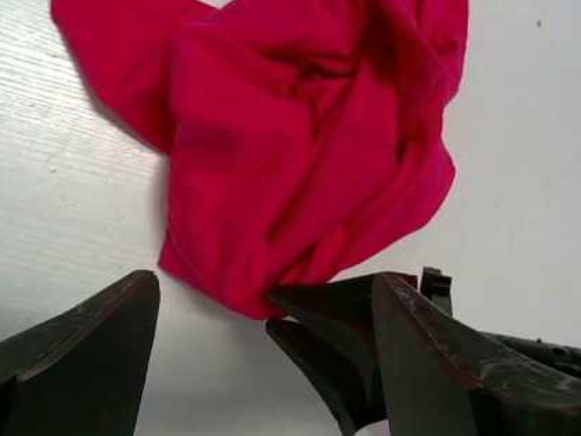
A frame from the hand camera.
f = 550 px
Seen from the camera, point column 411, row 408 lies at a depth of 10 centimeters.
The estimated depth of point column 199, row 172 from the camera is 32 centimeters.
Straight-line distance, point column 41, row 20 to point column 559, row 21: 48 centimeters.
